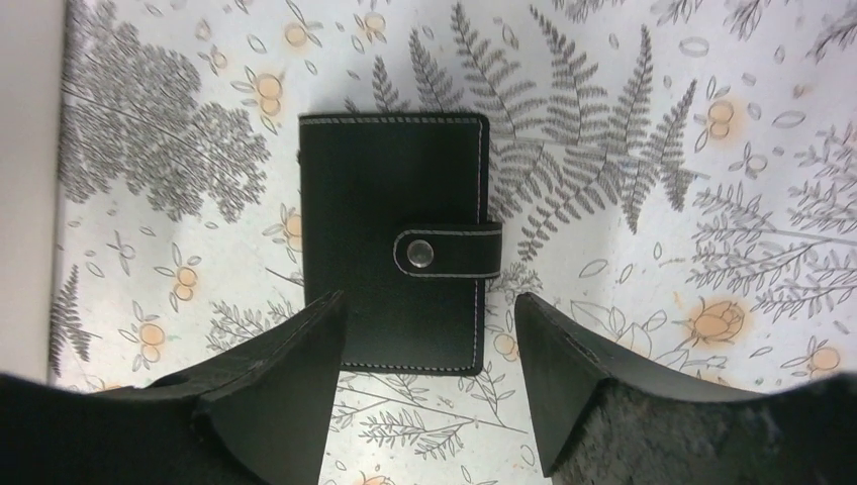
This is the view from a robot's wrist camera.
(1) Could you tell me how far to the left or right the card holder at (x=402, y=239) is from the fingers? Measure in centimeters. No need to be exact. Answer in JSON. Count right as positive.
Solution: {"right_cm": -1}
